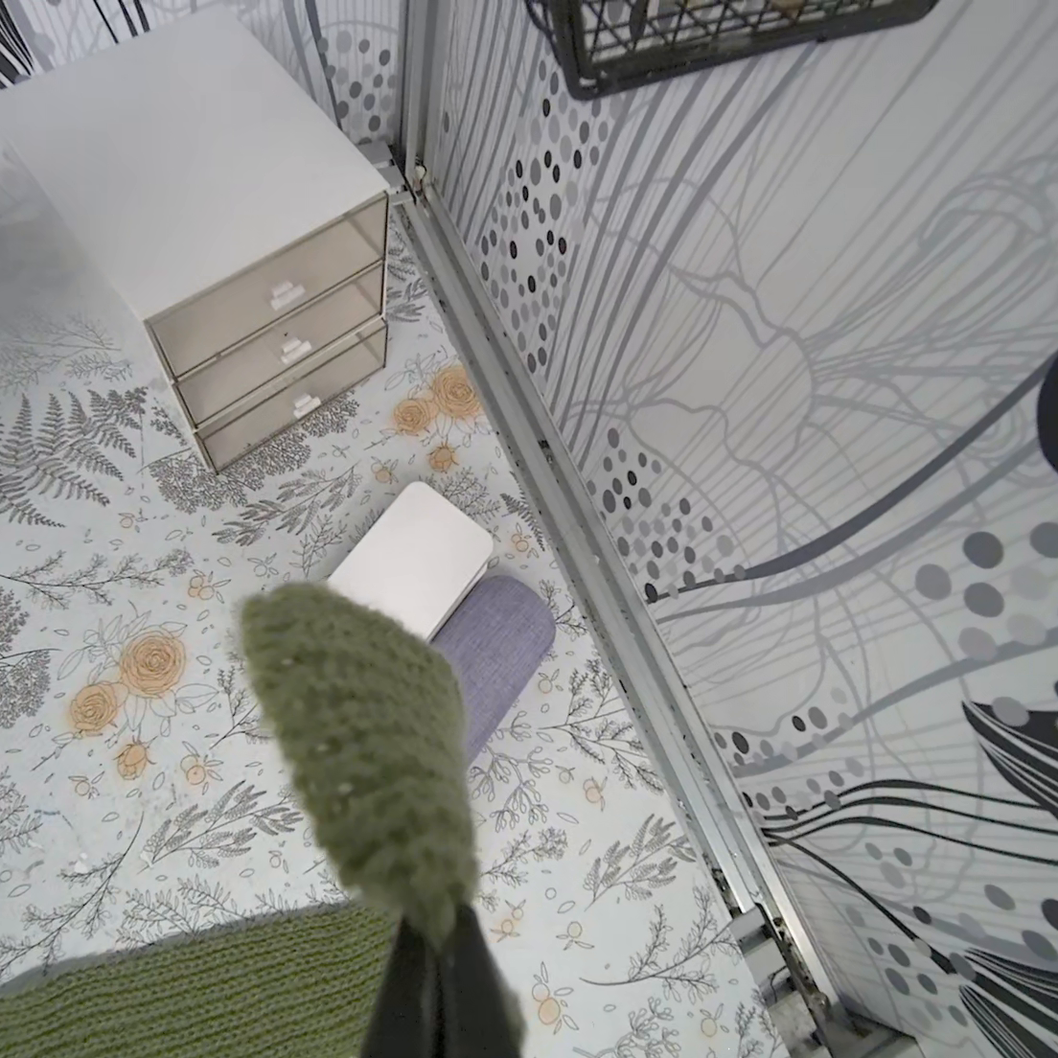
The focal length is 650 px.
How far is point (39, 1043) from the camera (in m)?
0.34
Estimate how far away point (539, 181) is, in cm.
46.1
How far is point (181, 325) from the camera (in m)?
0.33
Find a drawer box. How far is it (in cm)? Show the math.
Position in the image: (211, 321)
Endpoints: (160, 350), (387, 227)
Size in pixels = √((387 − 160)² + (350 − 227)²) = 258 px
Physical size ≈ 14.7 cm
Distance from the camera = focal length × physical size / size in pixels = 650 × 14.7 / 258 = 37.0 cm
